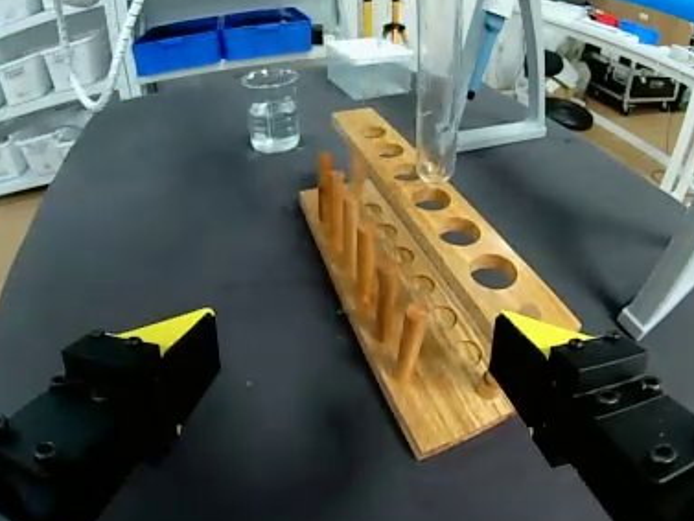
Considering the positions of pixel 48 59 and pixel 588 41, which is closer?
pixel 48 59

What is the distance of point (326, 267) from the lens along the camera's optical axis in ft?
0.958

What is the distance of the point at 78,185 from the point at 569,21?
2.194 metres

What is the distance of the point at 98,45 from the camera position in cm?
140.6

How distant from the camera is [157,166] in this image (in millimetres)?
410

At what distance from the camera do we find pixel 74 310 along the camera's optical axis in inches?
9.94

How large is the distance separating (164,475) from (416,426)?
0.453 feet

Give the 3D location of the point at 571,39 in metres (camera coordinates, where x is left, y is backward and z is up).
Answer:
(-1.903, -2.454, 1.748)

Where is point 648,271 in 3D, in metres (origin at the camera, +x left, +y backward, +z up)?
(-0.258, -0.262, -0.025)

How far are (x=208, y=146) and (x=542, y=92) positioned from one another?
422mm

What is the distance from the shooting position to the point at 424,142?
0.183m

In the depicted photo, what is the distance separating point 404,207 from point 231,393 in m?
0.148

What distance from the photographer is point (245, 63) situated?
1.560 meters

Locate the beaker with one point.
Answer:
(271, 111)

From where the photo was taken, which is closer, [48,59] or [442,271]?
[442,271]

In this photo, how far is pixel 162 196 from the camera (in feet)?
1.202

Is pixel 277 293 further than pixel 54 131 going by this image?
No

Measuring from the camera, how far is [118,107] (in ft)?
1.885
